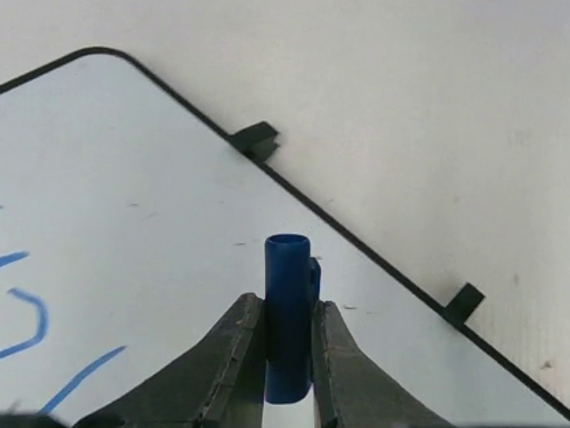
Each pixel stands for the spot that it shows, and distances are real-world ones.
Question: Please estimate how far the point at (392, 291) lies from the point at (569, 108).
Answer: 16.3 cm

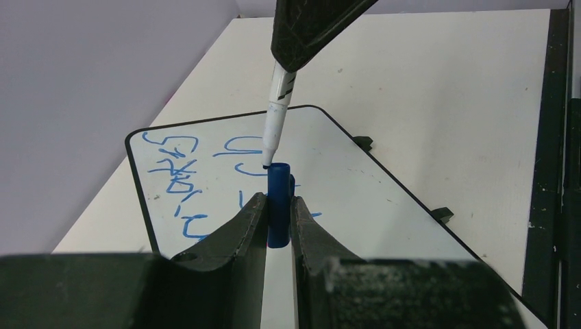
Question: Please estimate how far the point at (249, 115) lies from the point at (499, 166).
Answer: 34.9 cm

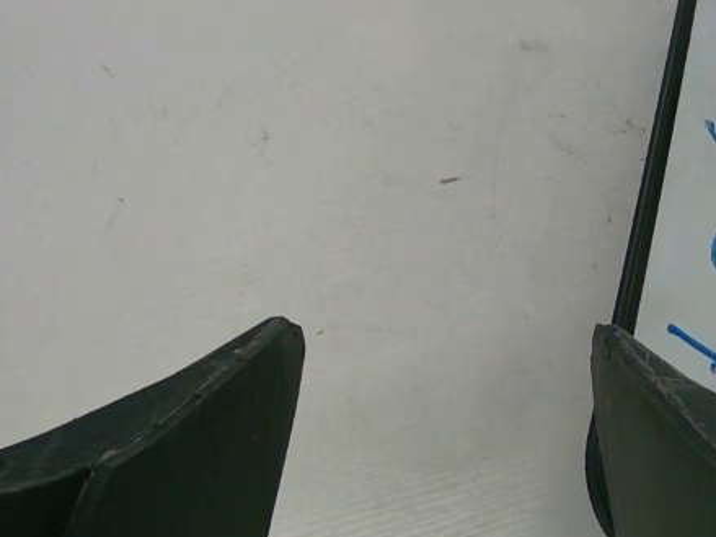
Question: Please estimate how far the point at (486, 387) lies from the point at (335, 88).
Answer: 23.4 cm

